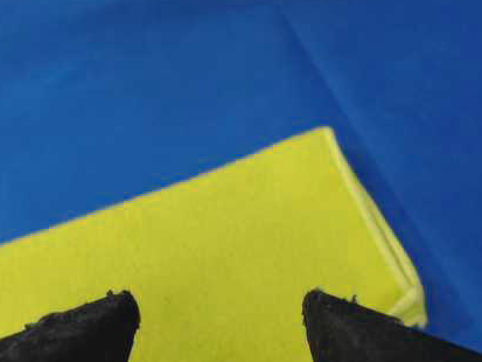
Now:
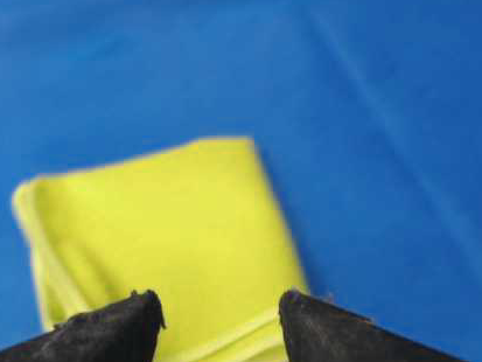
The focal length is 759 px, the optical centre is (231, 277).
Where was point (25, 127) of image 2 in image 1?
out of view
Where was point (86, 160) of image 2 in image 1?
[63, 209]
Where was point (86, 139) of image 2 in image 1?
[62, 184]
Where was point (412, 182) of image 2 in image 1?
[414, 222]
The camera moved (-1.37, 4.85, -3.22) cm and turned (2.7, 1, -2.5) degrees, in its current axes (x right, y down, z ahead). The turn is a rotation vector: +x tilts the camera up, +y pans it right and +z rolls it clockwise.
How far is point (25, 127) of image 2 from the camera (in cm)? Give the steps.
Same point in image 1: out of view, so can't triangulate
Estimated depth ≈ 48.5 cm
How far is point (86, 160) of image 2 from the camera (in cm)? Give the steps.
Same point in image 1: (63, 209)
Lens distortion: small
Without the rotation = (63, 209) rotated by (-2.7, -1, 2.5) degrees = (52, 237)
Disparity in y = 237 − 160 = 77 px
Pixels from centre = 237 − 277 = -40 px
Depth = (focal length × move down − pixels from centre × move ahead) / disparity = (759 × 4.85 − (-40) × (-3.22)) / 77 = (3681.15 − 128.8) / 77 = 3552.35 / 77 = 46.1 cm
